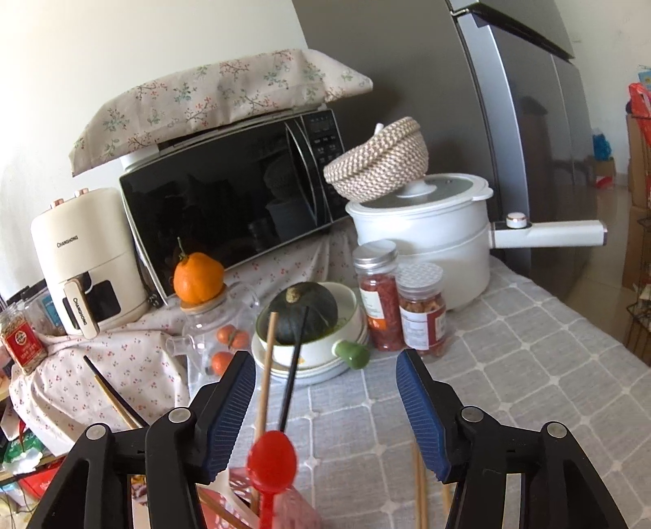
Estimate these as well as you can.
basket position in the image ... x=292, y=512
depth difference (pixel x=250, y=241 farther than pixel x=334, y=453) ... 29.4 cm.
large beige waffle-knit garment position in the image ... No large beige waffle-knit garment visible.
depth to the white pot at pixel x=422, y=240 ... 39.0 cm.
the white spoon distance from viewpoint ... No white spoon visible.
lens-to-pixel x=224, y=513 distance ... 16.5 cm.
